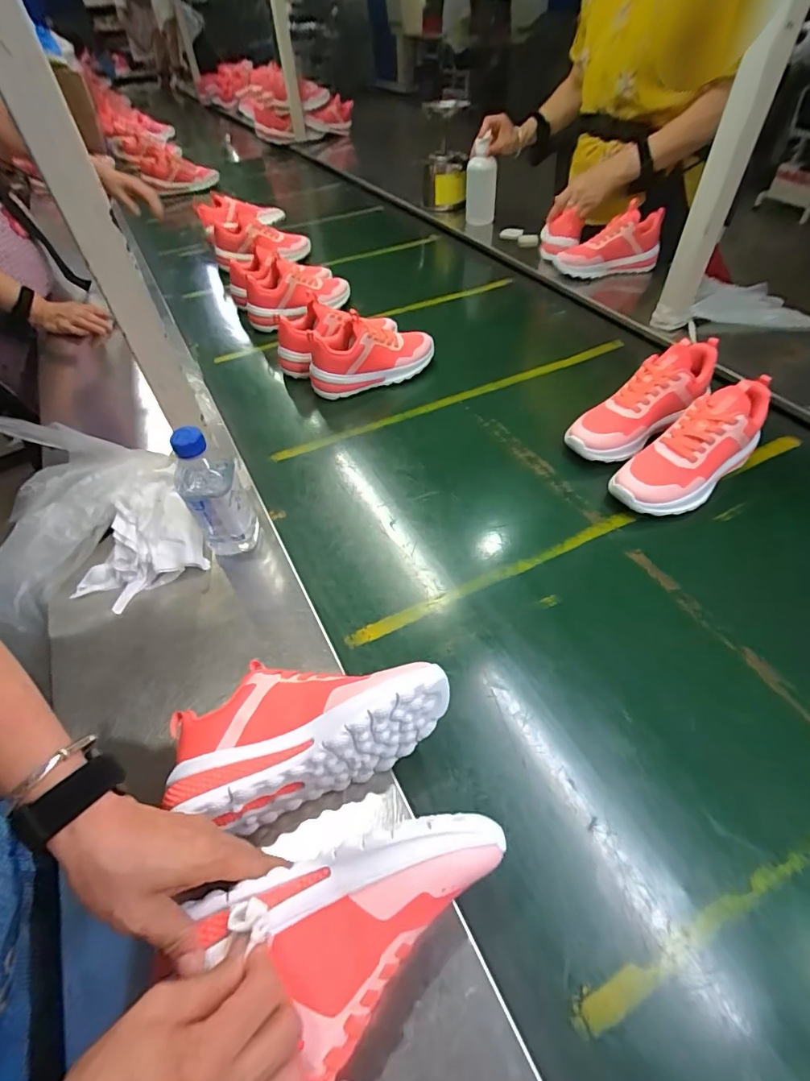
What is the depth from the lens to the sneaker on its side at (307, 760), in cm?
40.5
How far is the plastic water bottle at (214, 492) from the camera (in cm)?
54.3
